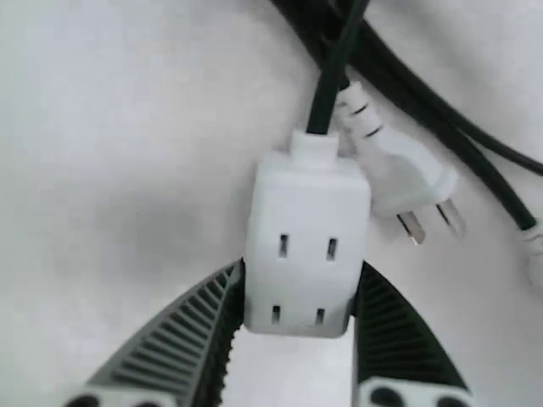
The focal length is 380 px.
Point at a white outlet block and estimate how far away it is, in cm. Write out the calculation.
Pixel: (307, 213)
Opposite edges: (294, 336), (319, 135)
Span in the image = √((319 - 294)² + (336 - 135)²) = 203 px
Physical span ≈ 5.7 cm
Depth = focal length × physical span / span in the image = 380 × 5.7 / 203 = 10.7 cm
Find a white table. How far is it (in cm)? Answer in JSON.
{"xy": [103, 127], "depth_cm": 10.9}
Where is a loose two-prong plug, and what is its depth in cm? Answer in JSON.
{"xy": [406, 177], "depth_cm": 11.4}
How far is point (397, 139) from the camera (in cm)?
10.9
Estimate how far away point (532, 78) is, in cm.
10.8
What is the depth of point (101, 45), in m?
0.097
